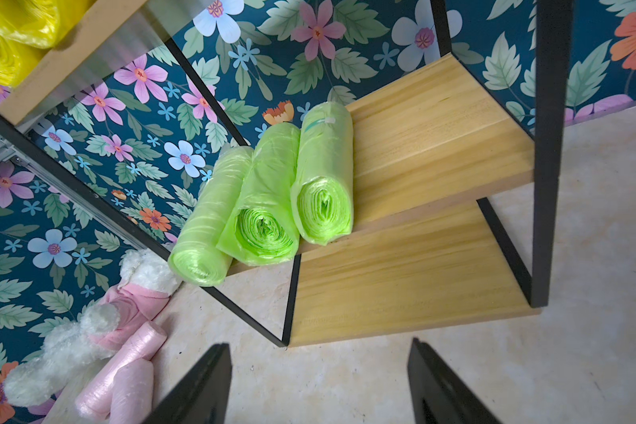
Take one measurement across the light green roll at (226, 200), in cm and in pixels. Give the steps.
Physical span ≈ 13.6 cm
Endpoints: (191, 282), (249, 147)
Apparent span = √((249 - 191)² + (282 - 147)²) = 147 px
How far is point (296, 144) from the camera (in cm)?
25.6
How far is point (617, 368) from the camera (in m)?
0.21
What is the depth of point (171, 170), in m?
0.61
